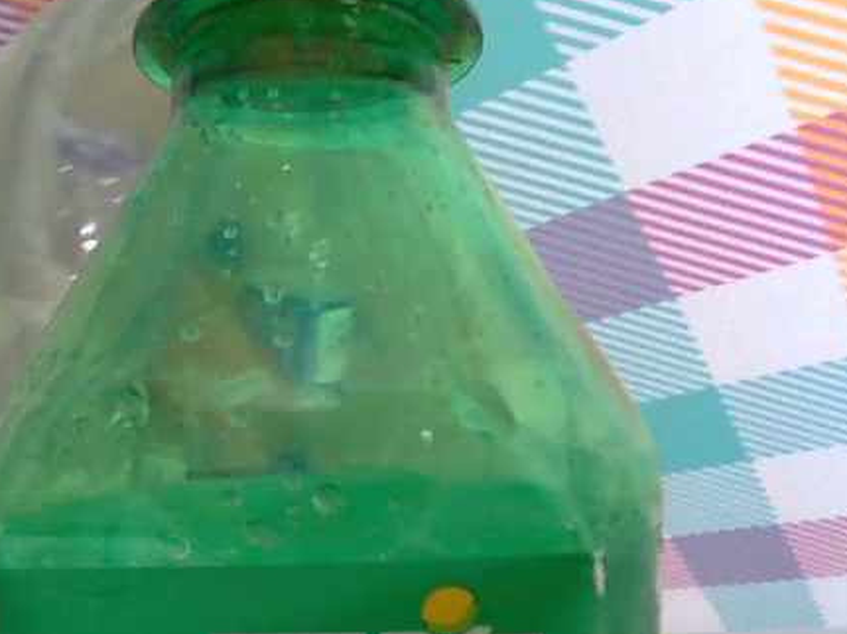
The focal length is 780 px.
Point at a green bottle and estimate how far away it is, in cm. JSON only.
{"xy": [310, 568], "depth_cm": 5.4}
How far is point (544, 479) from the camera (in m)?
0.058
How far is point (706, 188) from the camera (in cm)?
43.5
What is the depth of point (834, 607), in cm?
70.4
